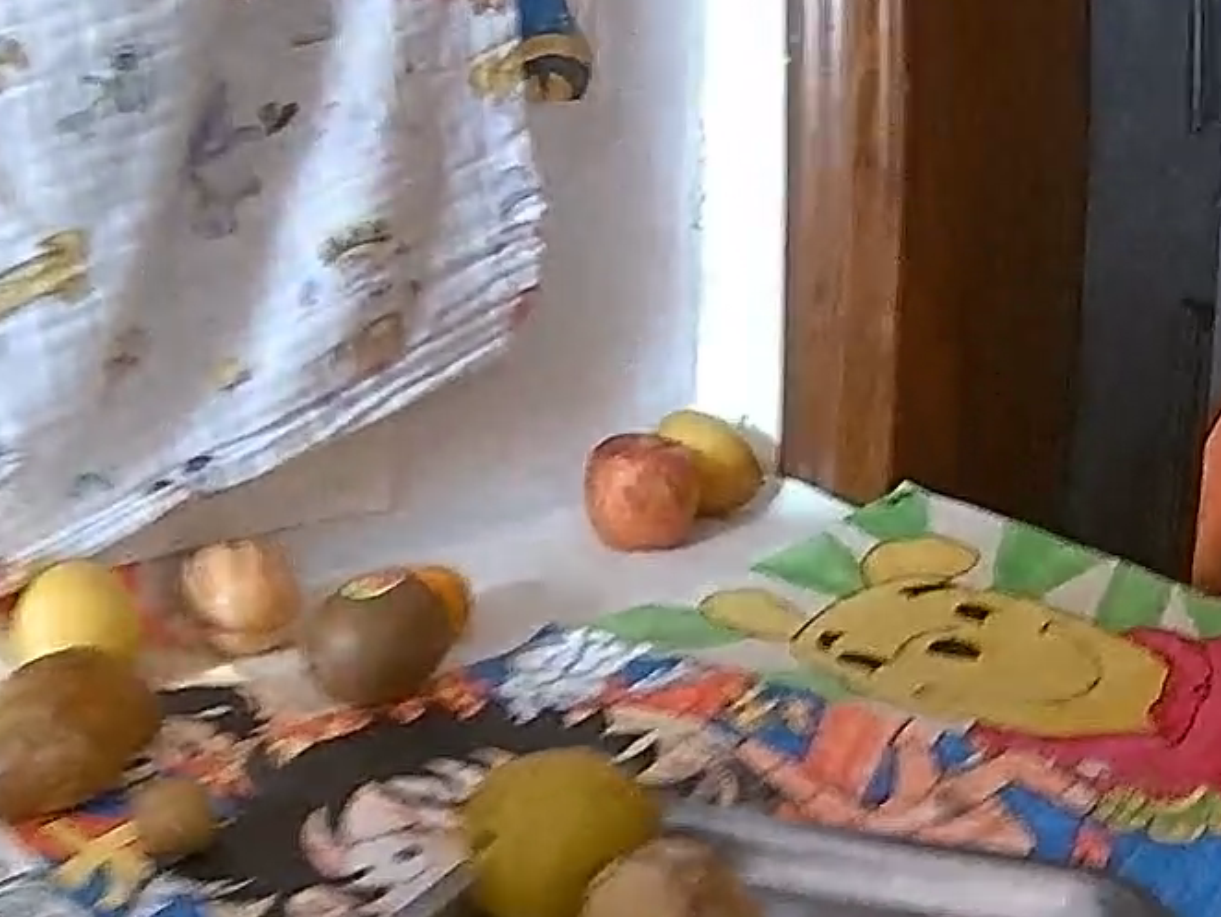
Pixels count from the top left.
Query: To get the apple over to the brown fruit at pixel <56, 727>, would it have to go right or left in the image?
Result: Left.
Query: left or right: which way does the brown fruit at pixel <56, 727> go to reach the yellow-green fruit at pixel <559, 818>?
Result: Right.
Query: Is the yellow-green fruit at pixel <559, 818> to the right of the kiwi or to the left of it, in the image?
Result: Right.
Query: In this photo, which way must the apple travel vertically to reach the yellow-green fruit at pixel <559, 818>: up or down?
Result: Down.
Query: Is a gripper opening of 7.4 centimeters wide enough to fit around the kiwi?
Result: Yes.
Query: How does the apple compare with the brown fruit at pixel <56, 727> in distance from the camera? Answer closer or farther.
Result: Farther.
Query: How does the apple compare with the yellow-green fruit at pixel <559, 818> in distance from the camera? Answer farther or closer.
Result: Farther.
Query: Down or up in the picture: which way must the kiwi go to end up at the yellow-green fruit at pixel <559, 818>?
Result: Down.
